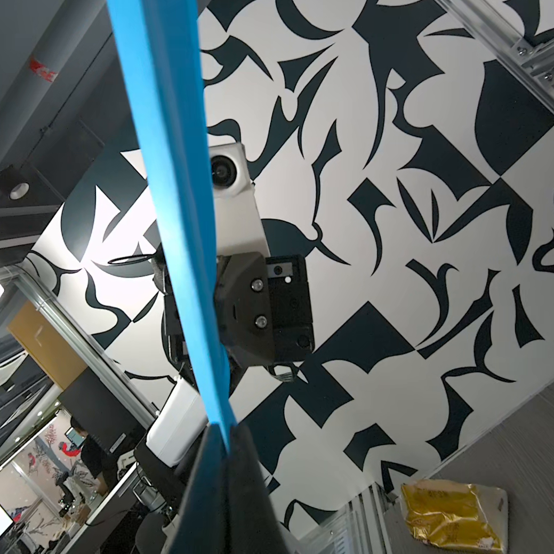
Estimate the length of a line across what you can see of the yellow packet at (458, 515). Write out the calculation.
True span ~ 15.6 cm
Opposite edges: (402, 511), (506, 520)
Span in pixels = sqrt((506 - 402)**2 + (520 - 511)**2) = 104 px
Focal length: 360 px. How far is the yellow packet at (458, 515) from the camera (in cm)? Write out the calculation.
Distance from the camera = focal length * true span / span in pixels = 360 * 15.6 / 104 = 54.0 cm
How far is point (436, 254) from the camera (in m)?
0.694
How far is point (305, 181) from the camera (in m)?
0.722
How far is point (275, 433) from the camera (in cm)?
80.6
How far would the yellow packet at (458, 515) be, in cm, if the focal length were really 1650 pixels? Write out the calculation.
Distance from the camera = focal length * true span / span in pixels = 1650 * 15.6 / 104 = 247.5 cm
